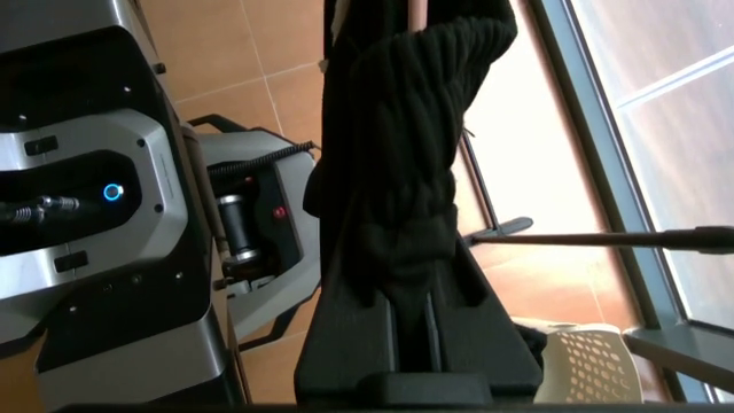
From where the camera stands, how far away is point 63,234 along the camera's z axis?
1.077 feet

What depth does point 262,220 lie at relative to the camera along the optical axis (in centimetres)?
101.5

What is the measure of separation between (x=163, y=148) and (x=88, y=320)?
16.9cm

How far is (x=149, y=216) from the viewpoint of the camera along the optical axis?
330 mm

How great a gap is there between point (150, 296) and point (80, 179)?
0.126 meters

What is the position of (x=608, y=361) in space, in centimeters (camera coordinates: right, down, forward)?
(64.3, 41.7, 96.6)

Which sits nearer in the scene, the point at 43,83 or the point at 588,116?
the point at 43,83

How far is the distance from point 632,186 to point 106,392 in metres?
1.373

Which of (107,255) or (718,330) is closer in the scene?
(107,255)

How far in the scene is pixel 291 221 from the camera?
1.031 m

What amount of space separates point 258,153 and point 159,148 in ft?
2.241

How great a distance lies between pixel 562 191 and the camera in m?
1.141

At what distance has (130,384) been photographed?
1.019 ft

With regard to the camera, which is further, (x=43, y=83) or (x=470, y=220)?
(x=470, y=220)

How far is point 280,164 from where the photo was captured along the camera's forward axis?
103.8cm

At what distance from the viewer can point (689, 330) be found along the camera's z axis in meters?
1.079

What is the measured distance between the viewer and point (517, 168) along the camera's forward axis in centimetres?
113.8

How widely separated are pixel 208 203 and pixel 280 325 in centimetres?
68.6

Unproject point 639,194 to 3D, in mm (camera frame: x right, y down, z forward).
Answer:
(870, -32, 1163)

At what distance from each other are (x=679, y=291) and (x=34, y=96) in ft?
5.166

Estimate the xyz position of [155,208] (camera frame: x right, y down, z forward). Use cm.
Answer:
(-19.0, 0.3, 33.1)
